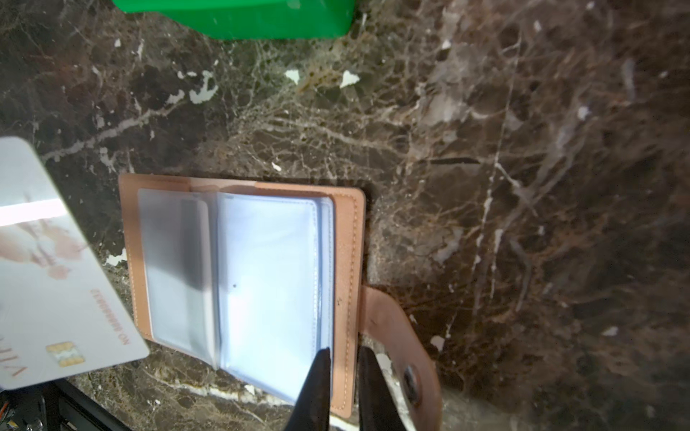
Is the strap at pixel [396, 336] within 1.1 cm of the gripper's line of approach? Answer in JSON.
Answer: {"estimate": false}
